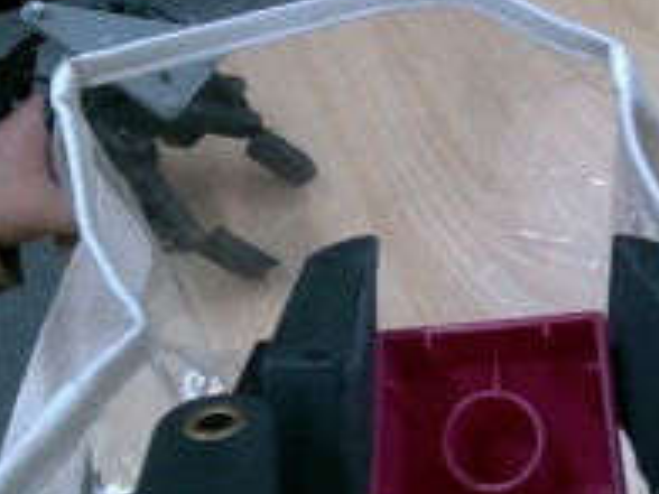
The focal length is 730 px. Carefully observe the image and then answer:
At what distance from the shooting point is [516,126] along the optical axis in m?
0.46

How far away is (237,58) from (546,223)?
0.827 ft

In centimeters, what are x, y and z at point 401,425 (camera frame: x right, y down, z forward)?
(1.0, 2.4, 9.8)

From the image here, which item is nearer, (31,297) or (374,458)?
(374,458)

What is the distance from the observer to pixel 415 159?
1.491 ft

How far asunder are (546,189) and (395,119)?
11.1cm

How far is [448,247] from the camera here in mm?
413

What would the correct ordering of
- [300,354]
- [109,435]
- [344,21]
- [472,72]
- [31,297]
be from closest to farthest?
[300,354]
[344,21]
[109,435]
[472,72]
[31,297]

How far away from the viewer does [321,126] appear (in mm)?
482

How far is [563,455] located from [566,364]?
13 mm

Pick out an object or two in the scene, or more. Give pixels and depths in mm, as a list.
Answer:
- dark red block (495, 448): 97 mm

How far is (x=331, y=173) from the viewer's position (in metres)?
0.46

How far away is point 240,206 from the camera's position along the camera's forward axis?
0.45m

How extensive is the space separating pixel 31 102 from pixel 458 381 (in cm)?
36.4

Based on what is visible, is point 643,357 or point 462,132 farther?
point 462,132

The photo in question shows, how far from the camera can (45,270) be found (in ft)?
4.16

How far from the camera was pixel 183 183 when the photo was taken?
1.542ft

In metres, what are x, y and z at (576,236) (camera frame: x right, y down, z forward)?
(0.142, -0.006, 0.403)
